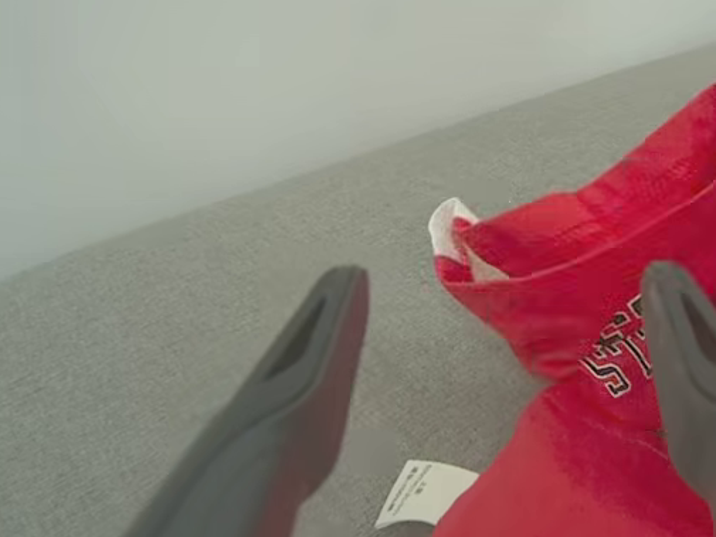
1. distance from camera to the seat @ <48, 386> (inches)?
Roughly 11.0 inches.
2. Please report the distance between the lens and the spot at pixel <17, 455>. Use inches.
Around 10.1 inches.
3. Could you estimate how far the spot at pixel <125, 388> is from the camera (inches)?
Maybe 10.6 inches.
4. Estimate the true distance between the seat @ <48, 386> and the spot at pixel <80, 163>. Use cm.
I get 19.5 centimetres.
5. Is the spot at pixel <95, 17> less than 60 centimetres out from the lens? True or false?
true
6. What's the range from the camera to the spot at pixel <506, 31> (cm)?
It's about 48.2 centimetres away.
